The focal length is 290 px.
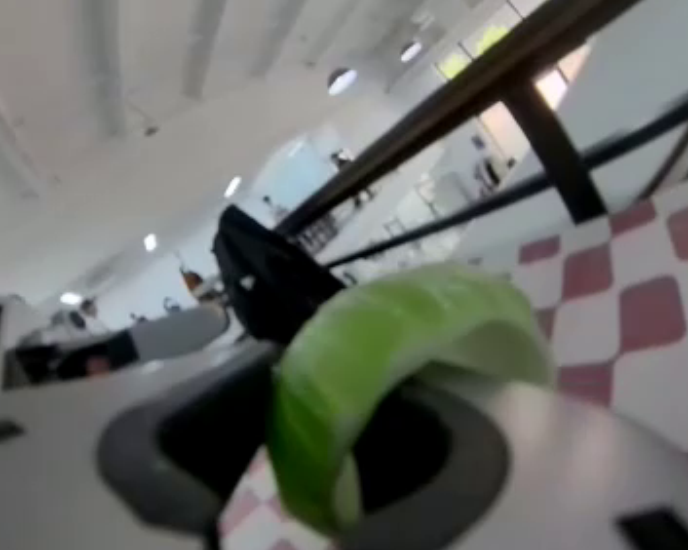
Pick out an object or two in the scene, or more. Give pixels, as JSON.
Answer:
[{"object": "vegetable", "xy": [394, 365]}]

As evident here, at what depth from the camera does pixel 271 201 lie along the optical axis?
4875 millimetres

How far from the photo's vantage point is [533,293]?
364mm

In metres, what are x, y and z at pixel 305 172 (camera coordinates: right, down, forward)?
(-0.683, -1.825, 5.014)

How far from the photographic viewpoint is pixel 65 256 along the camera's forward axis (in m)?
2.707

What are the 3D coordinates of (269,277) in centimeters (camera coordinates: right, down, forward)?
(-18.2, 1.1, 72.0)

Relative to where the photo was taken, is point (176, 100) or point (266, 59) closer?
point (176, 100)

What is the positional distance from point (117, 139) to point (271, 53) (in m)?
2.687

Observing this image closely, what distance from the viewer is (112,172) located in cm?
290.6

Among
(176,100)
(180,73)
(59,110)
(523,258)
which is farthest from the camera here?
(176,100)

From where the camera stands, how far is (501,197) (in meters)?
0.504

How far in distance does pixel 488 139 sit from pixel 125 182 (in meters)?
7.046

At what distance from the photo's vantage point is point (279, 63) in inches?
153.72

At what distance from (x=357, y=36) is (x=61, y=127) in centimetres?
523.6

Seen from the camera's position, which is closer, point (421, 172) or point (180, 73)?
point (180, 73)

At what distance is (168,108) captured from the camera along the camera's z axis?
319.1 cm

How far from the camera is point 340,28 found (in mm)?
3876

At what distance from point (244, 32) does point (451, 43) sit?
14.014 feet
